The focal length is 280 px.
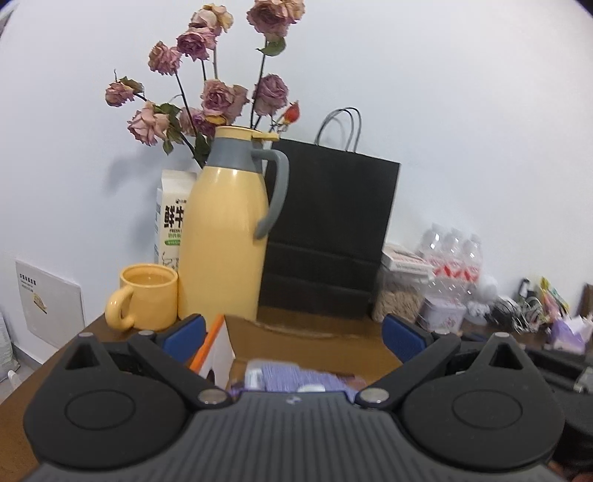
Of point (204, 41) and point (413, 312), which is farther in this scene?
point (413, 312)

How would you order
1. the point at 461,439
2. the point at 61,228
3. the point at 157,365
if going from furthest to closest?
the point at 61,228 → the point at 157,365 → the point at 461,439

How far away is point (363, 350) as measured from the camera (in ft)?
1.149

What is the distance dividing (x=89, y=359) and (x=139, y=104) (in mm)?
730

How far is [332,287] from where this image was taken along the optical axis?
1.784ft

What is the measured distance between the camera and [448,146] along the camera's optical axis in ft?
1.923

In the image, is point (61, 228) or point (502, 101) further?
point (61, 228)

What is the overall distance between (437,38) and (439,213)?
0.493m

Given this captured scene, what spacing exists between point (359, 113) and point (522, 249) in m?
0.639

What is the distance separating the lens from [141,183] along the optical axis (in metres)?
0.617

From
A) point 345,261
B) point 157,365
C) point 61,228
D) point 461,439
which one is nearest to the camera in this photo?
point 461,439

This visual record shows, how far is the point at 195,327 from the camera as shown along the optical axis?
0.398ft

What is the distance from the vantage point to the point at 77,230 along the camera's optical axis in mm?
645

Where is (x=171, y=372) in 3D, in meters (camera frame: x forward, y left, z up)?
(0.067, 0.035, -0.035)

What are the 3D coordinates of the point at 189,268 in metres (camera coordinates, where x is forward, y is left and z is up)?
(0.394, 0.157, -0.031)

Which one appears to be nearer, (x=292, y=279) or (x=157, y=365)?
(x=157, y=365)

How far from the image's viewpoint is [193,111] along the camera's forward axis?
475 millimetres

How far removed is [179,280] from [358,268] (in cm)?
33.3

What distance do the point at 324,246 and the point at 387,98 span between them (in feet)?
1.279

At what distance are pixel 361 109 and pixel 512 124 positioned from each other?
47.9 centimetres

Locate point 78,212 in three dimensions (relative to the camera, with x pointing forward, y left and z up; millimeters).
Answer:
(633, 646, 105)

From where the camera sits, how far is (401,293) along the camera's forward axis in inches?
21.06

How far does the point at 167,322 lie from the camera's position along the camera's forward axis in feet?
1.276
